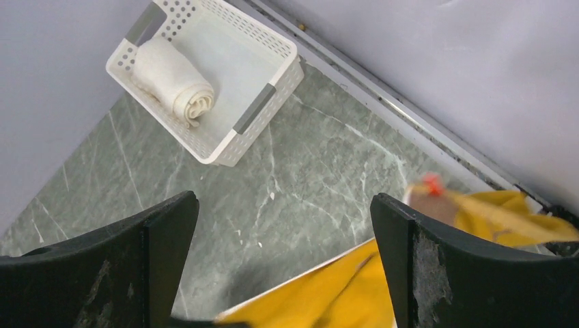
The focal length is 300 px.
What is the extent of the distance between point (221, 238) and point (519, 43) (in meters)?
0.433

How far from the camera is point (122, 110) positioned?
1.932ft

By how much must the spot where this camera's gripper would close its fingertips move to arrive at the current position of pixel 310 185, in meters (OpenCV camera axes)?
(0.029, 0.015, 0.294)

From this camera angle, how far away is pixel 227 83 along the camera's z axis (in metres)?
0.521

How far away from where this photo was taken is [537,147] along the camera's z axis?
12.13 inches

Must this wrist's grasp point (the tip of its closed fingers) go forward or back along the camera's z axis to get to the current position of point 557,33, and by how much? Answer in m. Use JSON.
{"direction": "forward", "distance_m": 0.047}

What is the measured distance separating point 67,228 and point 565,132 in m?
0.767

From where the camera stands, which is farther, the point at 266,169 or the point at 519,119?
the point at 266,169

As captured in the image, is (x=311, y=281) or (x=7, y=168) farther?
(x=7, y=168)

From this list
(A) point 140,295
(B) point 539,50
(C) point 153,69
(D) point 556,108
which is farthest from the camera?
(C) point 153,69

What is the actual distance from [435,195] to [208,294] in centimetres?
36.2

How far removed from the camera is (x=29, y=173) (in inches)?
22.84

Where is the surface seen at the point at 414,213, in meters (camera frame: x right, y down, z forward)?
(0.044, 0.019, 0.109)

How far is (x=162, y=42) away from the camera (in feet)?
1.724

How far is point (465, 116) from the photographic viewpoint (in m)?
0.363

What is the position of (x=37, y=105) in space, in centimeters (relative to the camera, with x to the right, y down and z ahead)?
(-45.0, -10.0, 51.1)

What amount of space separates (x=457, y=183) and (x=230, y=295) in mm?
360

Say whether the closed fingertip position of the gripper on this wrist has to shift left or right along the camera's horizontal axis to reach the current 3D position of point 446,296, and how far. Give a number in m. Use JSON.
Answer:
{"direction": "right", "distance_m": 0.044}

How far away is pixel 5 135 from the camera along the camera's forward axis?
0.511 meters

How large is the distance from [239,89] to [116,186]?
30.0 cm

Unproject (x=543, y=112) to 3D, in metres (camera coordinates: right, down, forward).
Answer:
(0.223, -0.045, 0.263)

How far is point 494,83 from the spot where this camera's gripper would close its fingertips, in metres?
0.253

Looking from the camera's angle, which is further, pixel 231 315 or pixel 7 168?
pixel 7 168

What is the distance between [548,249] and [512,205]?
0.215ft

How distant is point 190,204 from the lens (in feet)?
0.460

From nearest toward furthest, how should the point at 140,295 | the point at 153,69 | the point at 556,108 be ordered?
1. the point at 140,295
2. the point at 556,108
3. the point at 153,69

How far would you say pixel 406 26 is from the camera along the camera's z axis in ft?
1.023
